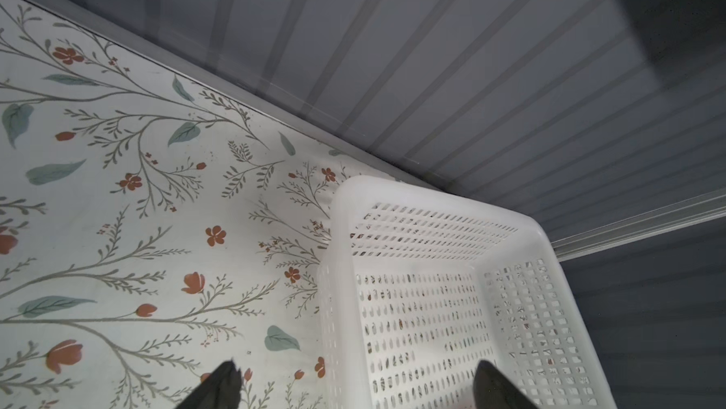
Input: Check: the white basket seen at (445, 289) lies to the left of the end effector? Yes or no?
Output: no
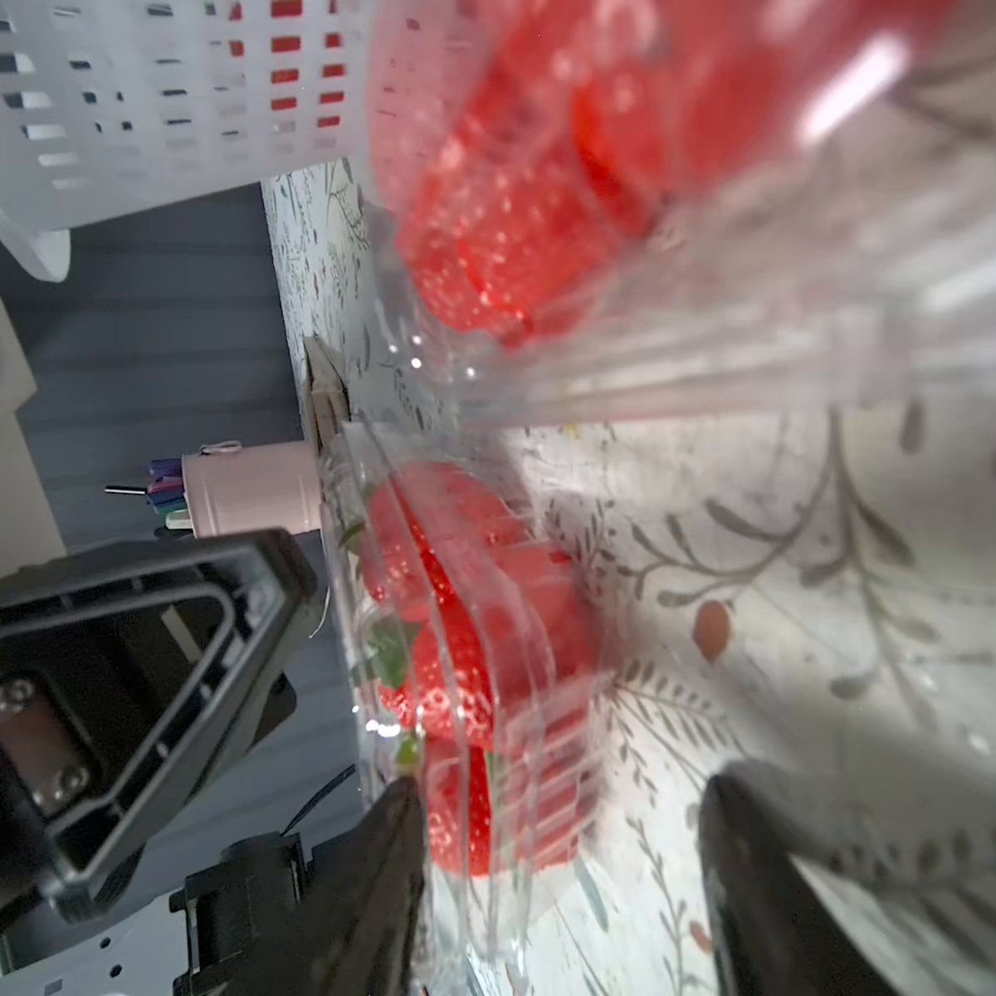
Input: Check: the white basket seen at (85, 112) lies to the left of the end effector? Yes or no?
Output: yes
